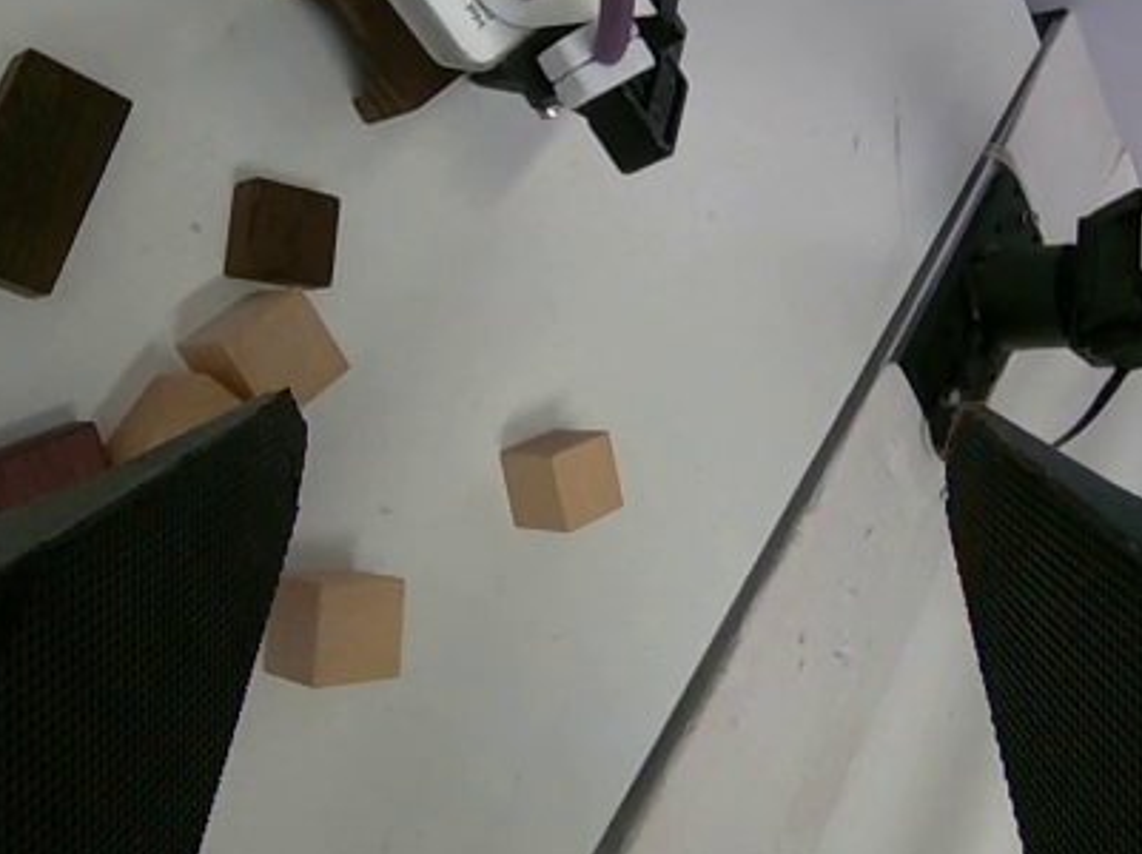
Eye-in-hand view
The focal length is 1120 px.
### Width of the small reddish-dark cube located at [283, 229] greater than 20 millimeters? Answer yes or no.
yes

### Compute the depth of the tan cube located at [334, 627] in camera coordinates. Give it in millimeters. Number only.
325

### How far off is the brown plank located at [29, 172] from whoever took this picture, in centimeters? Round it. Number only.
29

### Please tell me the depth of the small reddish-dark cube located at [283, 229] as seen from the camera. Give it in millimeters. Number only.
339

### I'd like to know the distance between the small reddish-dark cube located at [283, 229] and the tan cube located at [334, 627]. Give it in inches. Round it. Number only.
5

